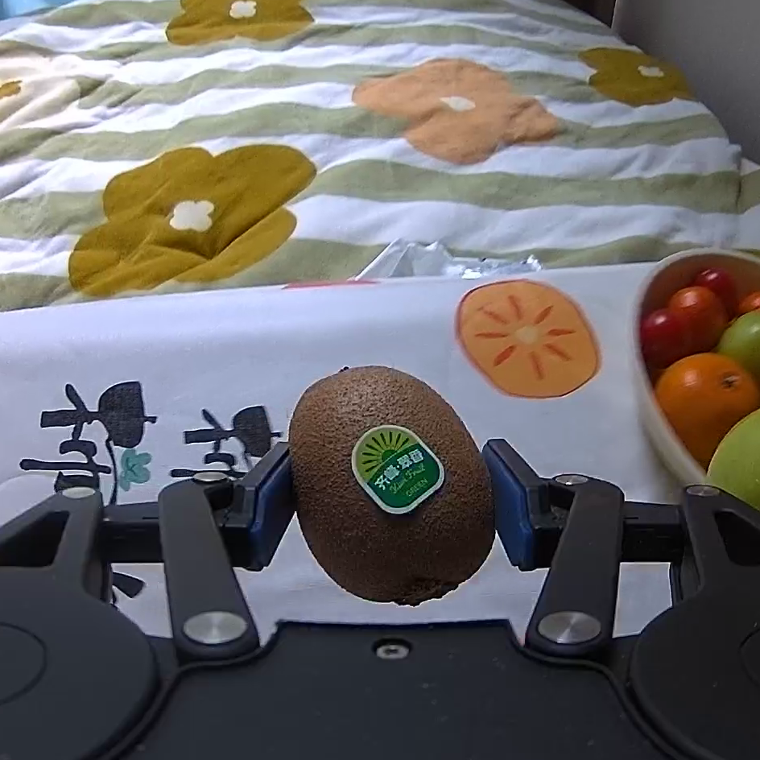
Operator: Suppose another picture is butted against this photo's right edge. Is the persimmon-print cloth at (209, 357) nearer that shared border than the opposite edge?
Robot: No.
Operator: Measuring sideways from the persimmon-print cloth at (209, 357), which edge of the frame, right or left, could a ruler reach in the shortest distance?
Robot: Left.
